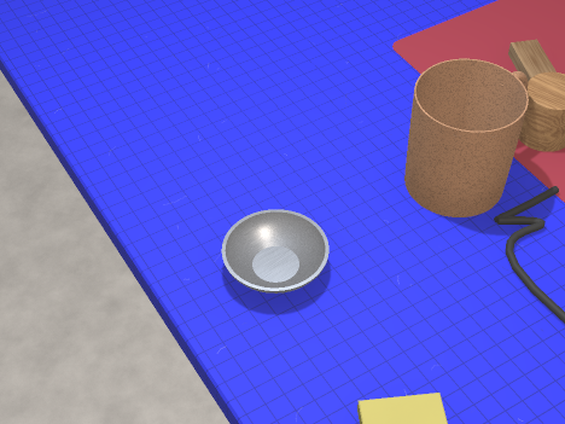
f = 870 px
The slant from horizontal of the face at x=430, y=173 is 89 deg.
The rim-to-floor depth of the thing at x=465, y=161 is 9.3 centimeters.
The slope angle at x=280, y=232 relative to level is 35 deg.
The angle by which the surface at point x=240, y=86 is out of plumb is 90 deg.
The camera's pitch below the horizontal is 47 deg.
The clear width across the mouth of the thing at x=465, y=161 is 8.7 centimeters.
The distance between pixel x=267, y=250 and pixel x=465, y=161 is 17.3 centimeters.
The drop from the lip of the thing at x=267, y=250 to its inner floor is 1.9 centimeters.
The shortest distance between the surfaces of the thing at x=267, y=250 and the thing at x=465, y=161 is 9.6 centimeters.
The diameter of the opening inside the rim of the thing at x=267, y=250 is 7.9 centimeters.
